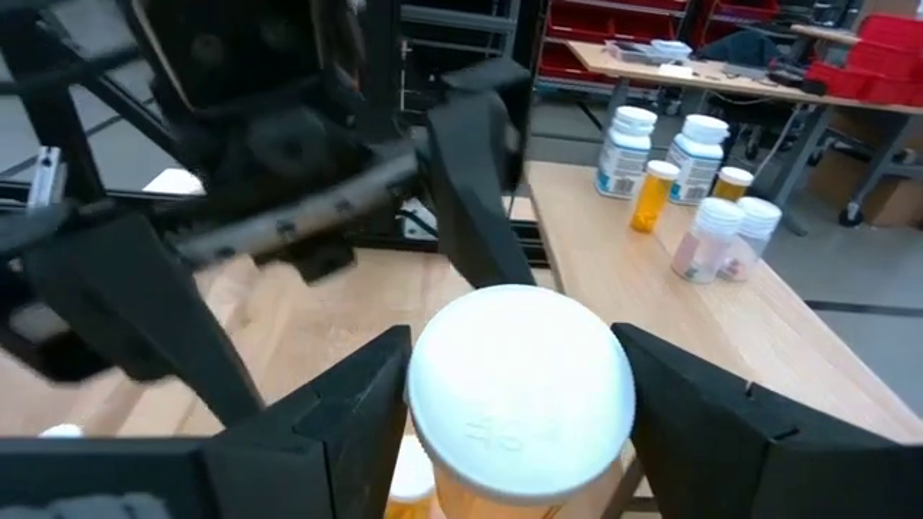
With a dark bar growing down from the image's top, would the white cap at (521, 382) stay uncovered longer than the bottle at (661, 170)?
yes
If a scanner read the photo column by column starting from the right, which would it reach first: the white cap at (521, 382) or the bottle at (661, 170)?
the bottle
Looking at a transparency of this image from its reverse side, is the bottle at (661, 170) to the left or right?
left
